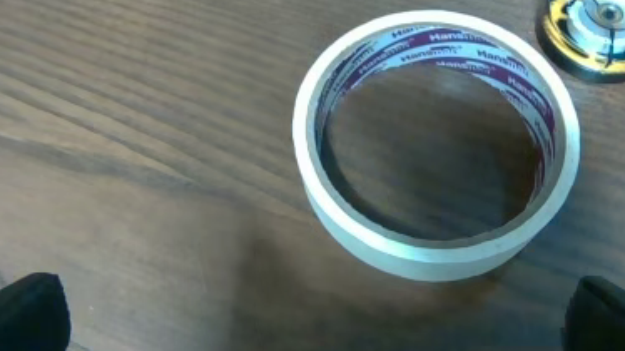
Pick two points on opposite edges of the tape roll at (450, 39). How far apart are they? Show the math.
Actual size: about 8.9 cm
Edge pixels: (334, 43), (529, 238)
Size in pixels = sqrt((529 - 334)^2 + (238 - 43)^2) = 276 px
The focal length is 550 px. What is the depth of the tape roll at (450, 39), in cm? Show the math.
Distance = focal length * actual size / size in pixels = 550 * 8.9 / 276 = 17.7 cm
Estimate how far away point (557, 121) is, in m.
0.171
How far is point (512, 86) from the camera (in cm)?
19.4
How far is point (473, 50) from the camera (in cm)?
19.7
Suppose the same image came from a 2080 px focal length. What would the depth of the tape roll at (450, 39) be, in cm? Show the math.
Distance = focal length * actual size / size in pixels = 2080 * 8.9 / 276 = 67.1 cm
